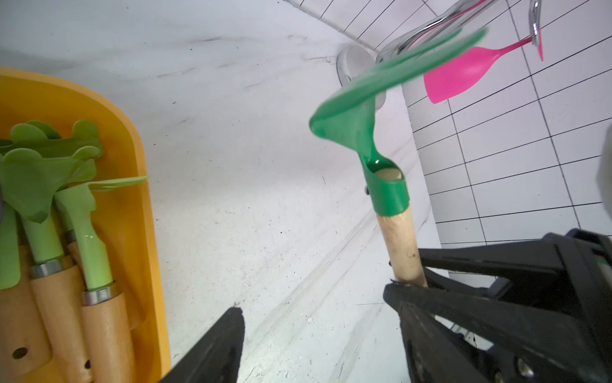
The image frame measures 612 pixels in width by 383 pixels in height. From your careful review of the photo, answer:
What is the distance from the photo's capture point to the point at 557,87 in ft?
1.487

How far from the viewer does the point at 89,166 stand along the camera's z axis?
0.576ft

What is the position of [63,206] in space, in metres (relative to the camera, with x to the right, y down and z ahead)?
(-0.177, 0.010, 0.150)

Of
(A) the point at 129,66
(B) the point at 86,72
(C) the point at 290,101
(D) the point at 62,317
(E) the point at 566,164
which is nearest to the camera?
(D) the point at 62,317

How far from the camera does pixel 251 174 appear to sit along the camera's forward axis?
0.290 m

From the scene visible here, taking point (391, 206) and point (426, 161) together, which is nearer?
point (391, 206)

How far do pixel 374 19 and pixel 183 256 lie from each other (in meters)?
0.610

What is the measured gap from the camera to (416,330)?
77 millimetres

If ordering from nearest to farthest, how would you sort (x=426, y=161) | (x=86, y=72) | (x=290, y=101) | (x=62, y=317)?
(x=62, y=317)
(x=86, y=72)
(x=290, y=101)
(x=426, y=161)

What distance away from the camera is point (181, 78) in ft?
0.840

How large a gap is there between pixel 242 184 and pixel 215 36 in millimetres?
195

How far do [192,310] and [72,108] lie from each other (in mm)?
190

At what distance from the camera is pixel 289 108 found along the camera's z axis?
35.4 centimetres

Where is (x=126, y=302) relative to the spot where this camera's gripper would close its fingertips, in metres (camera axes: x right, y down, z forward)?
(-0.157, 0.035, 0.082)

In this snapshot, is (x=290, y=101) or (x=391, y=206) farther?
(x=290, y=101)

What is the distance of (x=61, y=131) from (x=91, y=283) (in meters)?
0.114

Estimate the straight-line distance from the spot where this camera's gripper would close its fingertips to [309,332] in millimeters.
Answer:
242

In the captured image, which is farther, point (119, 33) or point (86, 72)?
point (119, 33)

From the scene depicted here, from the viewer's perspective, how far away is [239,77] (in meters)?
0.306

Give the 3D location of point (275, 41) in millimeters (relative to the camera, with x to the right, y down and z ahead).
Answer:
(-68, -239, 363)

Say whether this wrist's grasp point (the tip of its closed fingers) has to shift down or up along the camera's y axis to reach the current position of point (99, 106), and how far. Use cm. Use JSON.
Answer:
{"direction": "up", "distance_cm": 11.0}

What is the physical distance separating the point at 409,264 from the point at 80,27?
34.8 cm

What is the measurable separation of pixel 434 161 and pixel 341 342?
53.2cm

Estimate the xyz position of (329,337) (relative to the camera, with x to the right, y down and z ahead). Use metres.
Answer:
(0.020, 0.201, 0.318)

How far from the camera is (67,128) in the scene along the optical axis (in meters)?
0.169

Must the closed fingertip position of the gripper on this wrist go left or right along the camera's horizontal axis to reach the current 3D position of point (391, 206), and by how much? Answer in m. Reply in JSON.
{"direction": "right", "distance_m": 0.038}

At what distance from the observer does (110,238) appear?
0.187 meters
